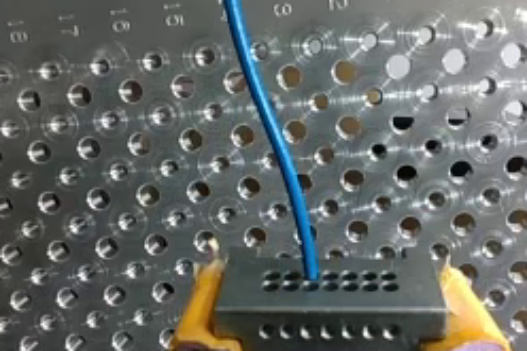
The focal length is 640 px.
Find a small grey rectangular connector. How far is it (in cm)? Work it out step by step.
Position in the image: (370, 311)
Opposite edges: (220, 299), (445, 314)
Size in the image = √((445 − 220)² + (314 − 299)²) = 225 px
Physical size ≈ 3.9 cm
Distance from the camera = focal length × physical size / size in the image = 640 × 3.9 / 225 = 11.1 cm
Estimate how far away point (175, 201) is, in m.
0.248
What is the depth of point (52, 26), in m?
0.238
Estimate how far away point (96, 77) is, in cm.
24.0
